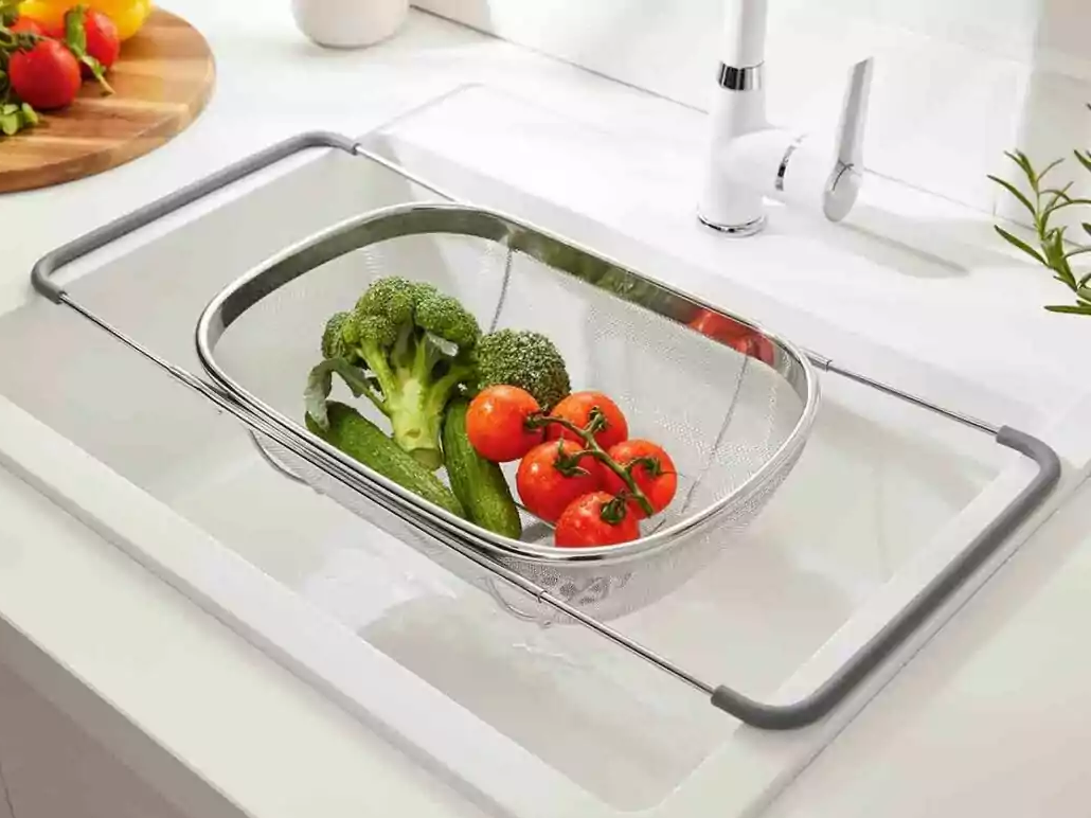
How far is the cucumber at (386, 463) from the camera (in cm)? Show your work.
Opposite edges: (307, 413), (464, 517)
Real size: about 11.8 cm
Size in the image = sqrt((464 - 307)^2 + (517 - 413)^2) = 188 px
Focal length: about 1430 px
Distance = focal length * real size / size in the image = 1430 * 11.8 / 188 = 89.8 cm
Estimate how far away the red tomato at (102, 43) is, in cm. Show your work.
Opposite edges: (100, 11), (106, 69)
Real size: about 4.9 cm
Size in the image = sqrt((106 - 100)^2 + (69 - 11)^2) = 58 px
Distance = focal length * real size / size in the image = 1430 * 4.9 / 58 = 120.8 cm
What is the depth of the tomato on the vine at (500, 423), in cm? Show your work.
Opposite edges: (465, 423), (545, 423)
Real size: about 4.8 cm
Size in the image = 545 - 465 = 80 px
Distance = focal length * real size / size in the image = 1430 * 4.8 / 80 = 85.8 cm
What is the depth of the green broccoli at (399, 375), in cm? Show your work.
Opposite edges: (455, 299), (401, 448)
Real size: about 10.5 cm
Size in the image = sqrt((455 - 401)^2 + (448 - 299)^2) = 158 px
Distance = focal length * real size / size in the image = 1430 * 10.5 / 158 = 95.0 cm
